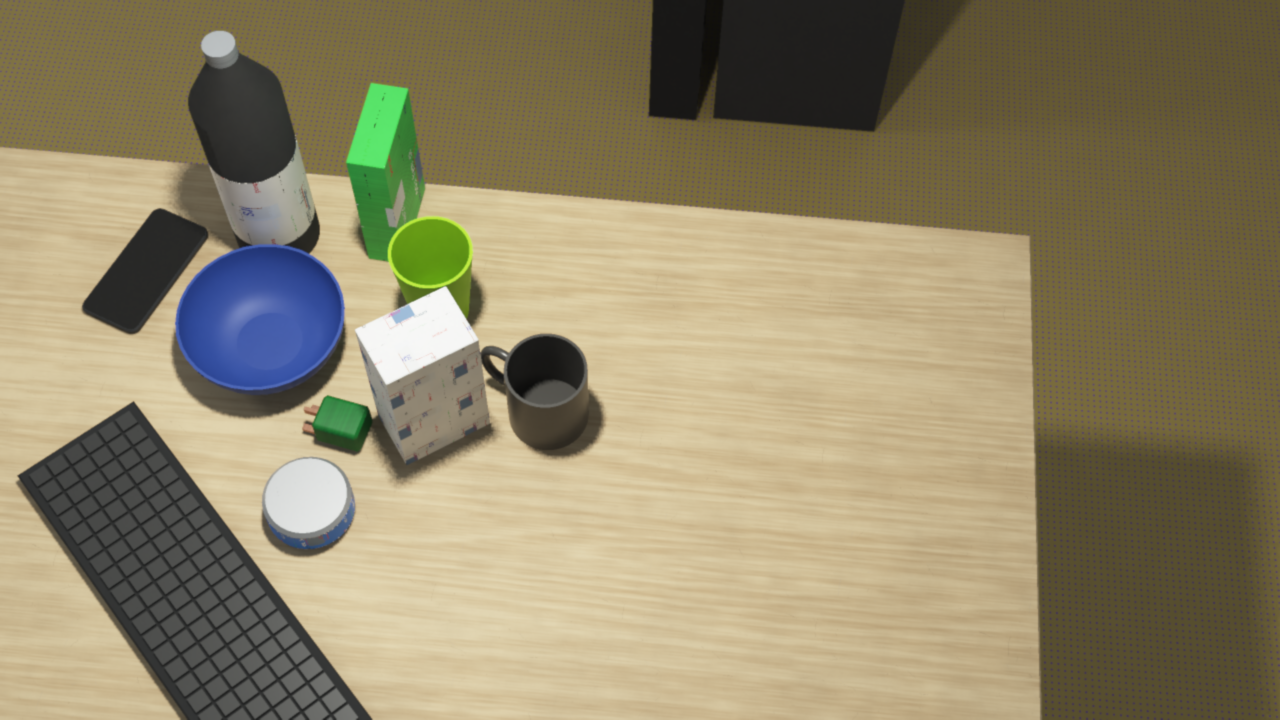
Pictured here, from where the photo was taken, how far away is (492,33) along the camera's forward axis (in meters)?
3.01

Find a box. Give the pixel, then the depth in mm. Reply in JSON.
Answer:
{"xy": [425, 374], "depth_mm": 1515}

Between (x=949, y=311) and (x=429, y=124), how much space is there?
55.59 inches

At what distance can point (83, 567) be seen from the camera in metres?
1.57

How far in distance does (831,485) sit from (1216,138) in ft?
5.29

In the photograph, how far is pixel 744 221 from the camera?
178.6 centimetres

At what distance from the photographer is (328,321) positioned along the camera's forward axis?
1698 millimetres

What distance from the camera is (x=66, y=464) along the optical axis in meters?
1.62

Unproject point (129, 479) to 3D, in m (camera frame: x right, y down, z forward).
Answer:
(-0.493, 0.115, 1.613)

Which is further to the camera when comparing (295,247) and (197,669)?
(295,247)

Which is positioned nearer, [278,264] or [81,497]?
[81,497]

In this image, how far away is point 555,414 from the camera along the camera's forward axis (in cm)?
158.7

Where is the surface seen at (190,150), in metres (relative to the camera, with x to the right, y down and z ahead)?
(-0.775, -0.361, 2.881)

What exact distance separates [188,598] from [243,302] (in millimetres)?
324

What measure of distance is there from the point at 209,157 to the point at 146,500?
33.5cm

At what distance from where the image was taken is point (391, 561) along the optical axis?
1596 mm

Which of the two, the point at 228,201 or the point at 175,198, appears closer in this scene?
the point at 228,201

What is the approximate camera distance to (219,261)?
1.69 metres

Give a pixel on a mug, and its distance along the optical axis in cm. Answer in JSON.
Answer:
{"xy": [543, 382], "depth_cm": 168.5}
